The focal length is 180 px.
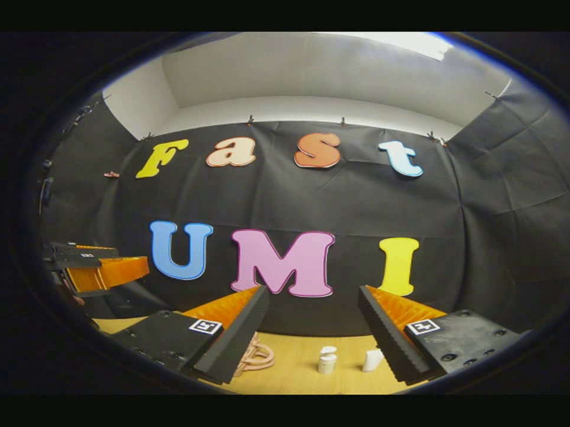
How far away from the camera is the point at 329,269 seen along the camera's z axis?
1.871 ft

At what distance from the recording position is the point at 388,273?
0.533m

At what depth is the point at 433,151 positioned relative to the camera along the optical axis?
65.1cm

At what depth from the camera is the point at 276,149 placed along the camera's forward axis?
2.488 feet

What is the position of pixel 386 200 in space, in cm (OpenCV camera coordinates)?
(38.3, -6.6, 60.6)

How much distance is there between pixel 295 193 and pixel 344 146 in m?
0.341

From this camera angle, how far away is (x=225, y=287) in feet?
2.040

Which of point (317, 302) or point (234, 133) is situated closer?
point (317, 302)

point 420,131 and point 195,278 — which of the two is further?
point 420,131

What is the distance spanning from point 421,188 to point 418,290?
0.497 m

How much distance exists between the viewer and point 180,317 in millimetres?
69

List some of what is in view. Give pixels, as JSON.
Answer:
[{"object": "table", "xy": [301, 373]}, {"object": "suitcase handle", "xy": [257, 357]}, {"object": "bottle", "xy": [326, 359]}]

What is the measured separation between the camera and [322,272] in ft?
1.869

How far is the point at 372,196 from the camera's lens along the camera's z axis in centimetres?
61.8

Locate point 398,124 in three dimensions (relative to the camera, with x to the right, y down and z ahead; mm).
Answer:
(812, -813, 977)

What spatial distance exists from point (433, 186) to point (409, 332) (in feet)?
2.728

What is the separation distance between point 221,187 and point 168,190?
30.4 cm

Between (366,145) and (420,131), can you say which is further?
(420,131)
